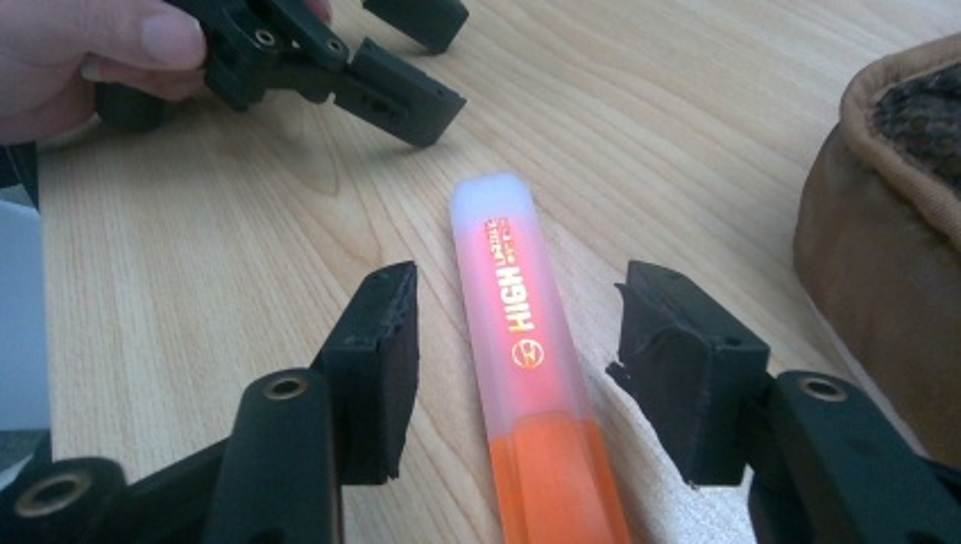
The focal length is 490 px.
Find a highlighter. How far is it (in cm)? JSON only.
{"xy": [558, 502], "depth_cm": 9.6}
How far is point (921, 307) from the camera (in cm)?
9.7
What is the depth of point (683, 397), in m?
0.08
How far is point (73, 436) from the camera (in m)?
0.13
